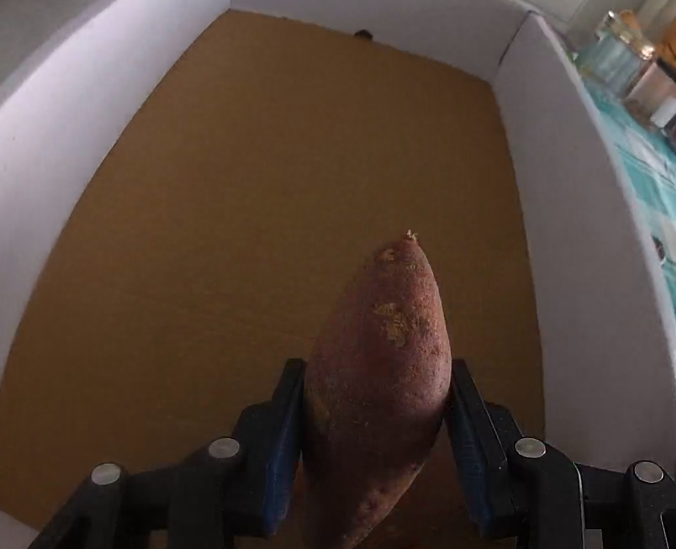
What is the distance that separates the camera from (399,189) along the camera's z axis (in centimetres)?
26.4

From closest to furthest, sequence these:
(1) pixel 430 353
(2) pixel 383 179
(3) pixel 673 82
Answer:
(1) pixel 430 353
(2) pixel 383 179
(3) pixel 673 82

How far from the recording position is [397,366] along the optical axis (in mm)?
90

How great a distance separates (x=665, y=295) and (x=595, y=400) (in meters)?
0.063

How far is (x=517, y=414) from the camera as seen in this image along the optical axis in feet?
0.663

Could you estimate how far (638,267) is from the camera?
0.158m

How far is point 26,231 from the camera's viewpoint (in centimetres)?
15.4

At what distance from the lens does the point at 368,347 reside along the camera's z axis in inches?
3.65

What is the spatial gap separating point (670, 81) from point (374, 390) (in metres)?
0.683

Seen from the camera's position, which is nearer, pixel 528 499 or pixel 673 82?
pixel 528 499

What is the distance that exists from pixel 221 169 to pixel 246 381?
128 millimetres

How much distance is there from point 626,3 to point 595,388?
10.433 feet

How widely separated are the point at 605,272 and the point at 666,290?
0.039m

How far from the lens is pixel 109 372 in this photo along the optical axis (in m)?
0.166

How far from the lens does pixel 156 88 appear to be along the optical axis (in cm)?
25.8

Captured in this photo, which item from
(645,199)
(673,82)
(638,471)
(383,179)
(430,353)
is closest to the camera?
(638,471)

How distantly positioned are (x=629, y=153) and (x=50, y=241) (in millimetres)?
607

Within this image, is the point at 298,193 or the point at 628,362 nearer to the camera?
the point at 628,362

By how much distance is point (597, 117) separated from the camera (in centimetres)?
21.3

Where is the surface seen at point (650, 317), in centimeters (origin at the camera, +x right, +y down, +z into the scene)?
(14.0, 2.0, 14.4)

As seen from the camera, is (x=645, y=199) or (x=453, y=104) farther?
(x=645, y=199)

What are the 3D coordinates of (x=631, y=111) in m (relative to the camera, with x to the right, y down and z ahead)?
(0.474, -0.268, 0.499)

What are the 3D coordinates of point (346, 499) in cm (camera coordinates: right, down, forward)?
(0.1, 5.6, 9.1)
